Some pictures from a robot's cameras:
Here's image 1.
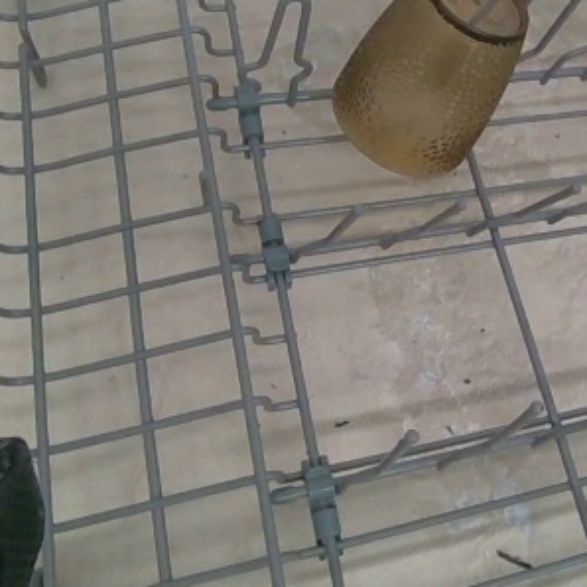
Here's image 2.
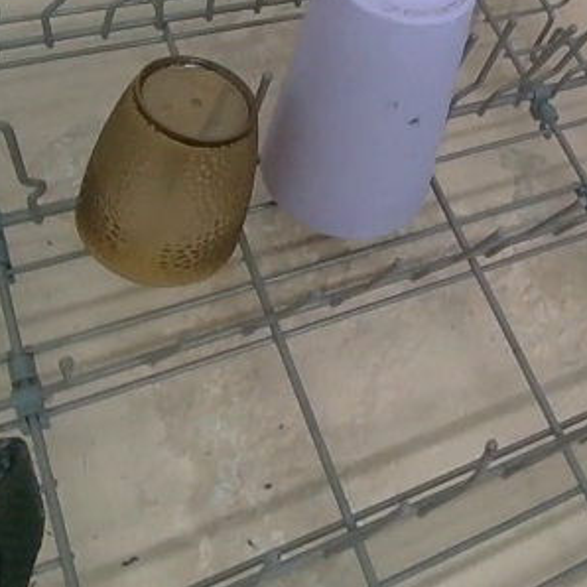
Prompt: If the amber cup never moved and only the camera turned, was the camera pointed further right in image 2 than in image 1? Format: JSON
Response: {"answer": "yes"}

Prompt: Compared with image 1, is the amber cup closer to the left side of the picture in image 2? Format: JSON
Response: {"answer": "yes"}

